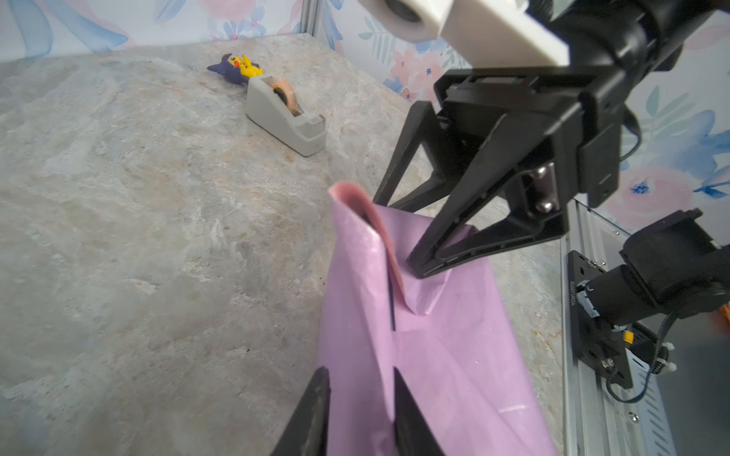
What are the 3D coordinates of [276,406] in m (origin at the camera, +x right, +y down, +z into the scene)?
(-0.061, 0.121, 0.192)

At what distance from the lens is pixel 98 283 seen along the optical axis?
0.658 feet

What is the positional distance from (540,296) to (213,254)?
1.366 feet

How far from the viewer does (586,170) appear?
0.373ft

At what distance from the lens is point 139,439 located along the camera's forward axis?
0.160 meters

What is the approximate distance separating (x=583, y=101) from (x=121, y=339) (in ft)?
0.982

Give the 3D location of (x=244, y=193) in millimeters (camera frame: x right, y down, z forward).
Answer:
(-132, -43, 296)

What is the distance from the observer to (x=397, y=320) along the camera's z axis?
0.119 metres

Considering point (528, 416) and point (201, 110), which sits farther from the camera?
point (201, 110)

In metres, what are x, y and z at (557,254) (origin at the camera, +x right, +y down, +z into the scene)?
(0.340, 0.033, 0.437)

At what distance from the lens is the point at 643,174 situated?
50.9 centimetres

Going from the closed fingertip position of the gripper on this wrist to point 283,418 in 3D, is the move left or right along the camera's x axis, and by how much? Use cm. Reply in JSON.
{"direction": "left", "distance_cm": 5.5}

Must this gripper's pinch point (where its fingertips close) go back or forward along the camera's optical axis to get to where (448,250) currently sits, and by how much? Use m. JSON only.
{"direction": "forward", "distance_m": 0.042}

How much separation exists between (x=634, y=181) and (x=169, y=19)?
919 mm

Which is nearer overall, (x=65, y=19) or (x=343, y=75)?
(x=65, y=19)

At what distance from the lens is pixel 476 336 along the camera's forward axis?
122 millimetres

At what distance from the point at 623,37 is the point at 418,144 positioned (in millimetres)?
104

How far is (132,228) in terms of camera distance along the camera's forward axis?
0.764ft

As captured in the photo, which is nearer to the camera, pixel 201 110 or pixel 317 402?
pixel 317 402

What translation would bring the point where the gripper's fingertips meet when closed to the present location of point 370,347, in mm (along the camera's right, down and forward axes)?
(5, -14, -5)

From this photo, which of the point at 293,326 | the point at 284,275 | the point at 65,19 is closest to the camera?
the point at 293,326

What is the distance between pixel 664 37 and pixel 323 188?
0.296m

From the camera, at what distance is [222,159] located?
0.317 m

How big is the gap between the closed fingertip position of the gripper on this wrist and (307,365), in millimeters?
137

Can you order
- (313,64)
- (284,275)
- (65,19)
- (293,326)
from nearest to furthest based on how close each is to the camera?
(293,326) < (284,275) < (65,19) < (313,64)

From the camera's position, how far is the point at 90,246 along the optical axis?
213 mm

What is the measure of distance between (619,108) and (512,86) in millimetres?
41
